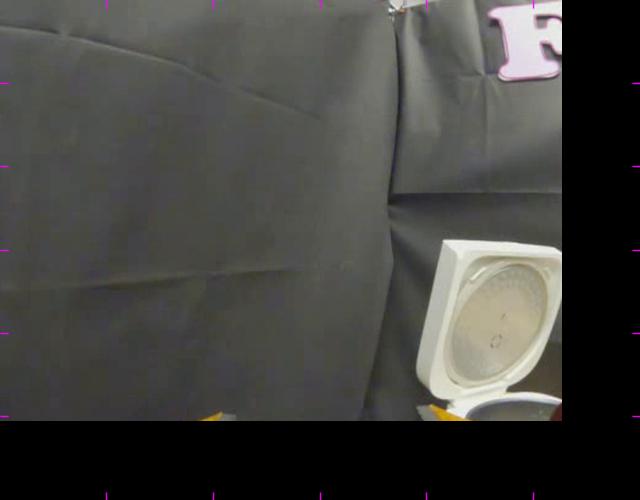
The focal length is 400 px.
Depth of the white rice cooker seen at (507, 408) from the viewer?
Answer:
approx. 455 mm
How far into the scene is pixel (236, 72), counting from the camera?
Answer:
approx. 716 mm
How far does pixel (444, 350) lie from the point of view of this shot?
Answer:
approx. 455 mm
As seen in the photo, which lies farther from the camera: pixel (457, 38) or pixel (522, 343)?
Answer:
pixel (457, 38)
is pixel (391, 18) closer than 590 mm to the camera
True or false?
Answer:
false
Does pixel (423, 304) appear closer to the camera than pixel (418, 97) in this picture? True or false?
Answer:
true
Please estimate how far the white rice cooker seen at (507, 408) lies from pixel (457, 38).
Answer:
approx. 1175 mm
